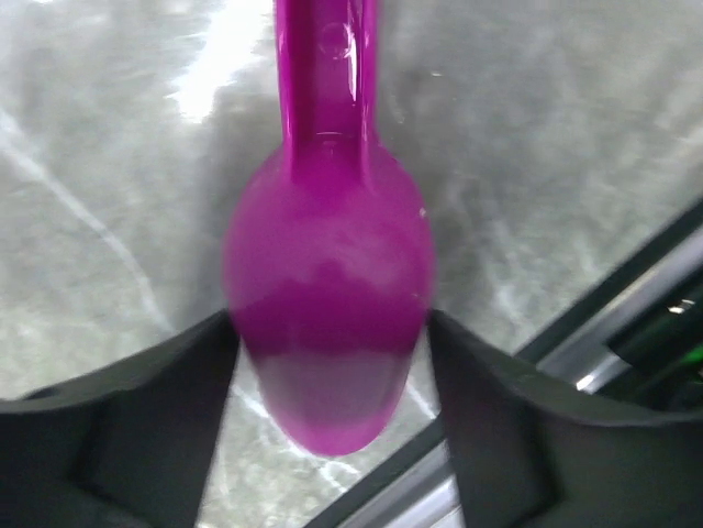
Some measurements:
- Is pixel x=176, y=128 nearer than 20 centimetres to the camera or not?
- yes
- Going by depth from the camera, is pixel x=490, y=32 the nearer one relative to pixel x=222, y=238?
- yes
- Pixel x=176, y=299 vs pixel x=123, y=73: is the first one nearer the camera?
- no
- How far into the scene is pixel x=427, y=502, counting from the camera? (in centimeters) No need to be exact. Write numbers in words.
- twenty-one centimetres
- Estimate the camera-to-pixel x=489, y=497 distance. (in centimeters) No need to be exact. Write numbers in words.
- eight centimetres
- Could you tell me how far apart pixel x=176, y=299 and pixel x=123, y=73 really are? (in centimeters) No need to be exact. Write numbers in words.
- seven centimetres
